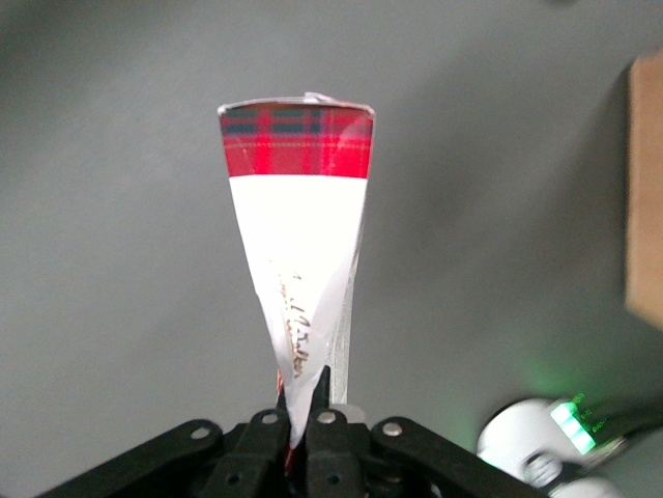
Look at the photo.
what depth is the red cookie box at
Report lengths in m.
=> 0.123 m
Say the depth of the spot at [147, 264]. Report lengths in m.
=> 0.533 m
